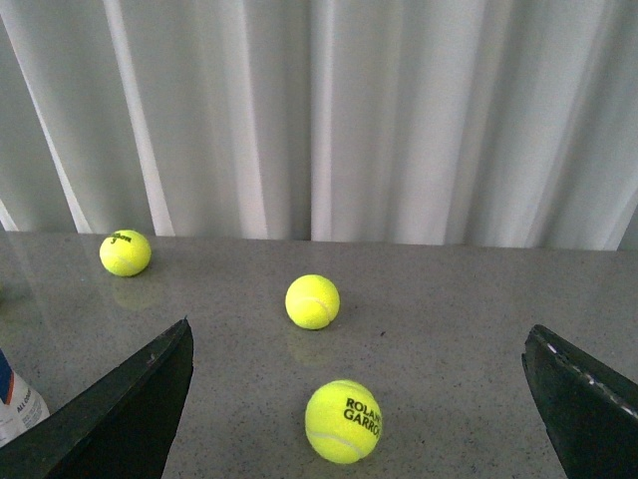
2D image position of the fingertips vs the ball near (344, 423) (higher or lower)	higher
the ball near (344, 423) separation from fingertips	25.7 cm
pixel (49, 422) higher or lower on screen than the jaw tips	lower
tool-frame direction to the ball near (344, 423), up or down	down
